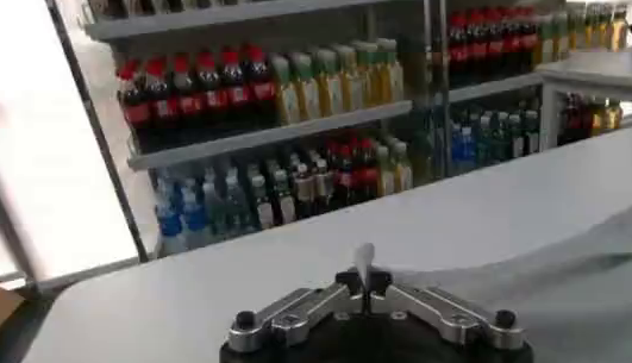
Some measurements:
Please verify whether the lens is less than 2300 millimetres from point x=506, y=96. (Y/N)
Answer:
Y
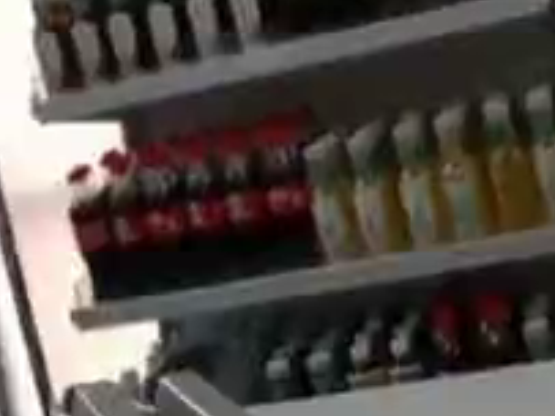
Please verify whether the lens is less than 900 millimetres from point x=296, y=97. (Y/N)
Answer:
N
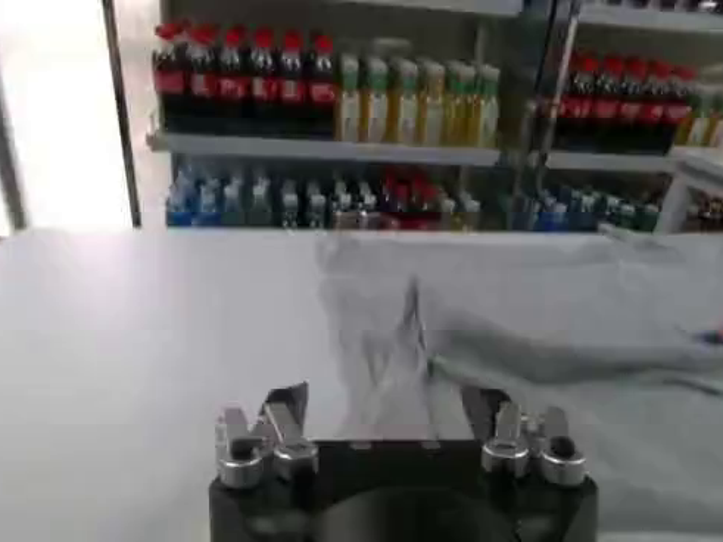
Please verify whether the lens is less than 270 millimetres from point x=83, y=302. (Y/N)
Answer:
N
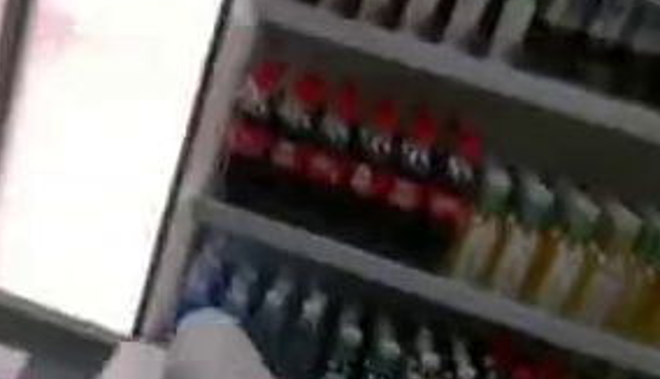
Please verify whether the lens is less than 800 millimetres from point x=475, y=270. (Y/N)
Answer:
N
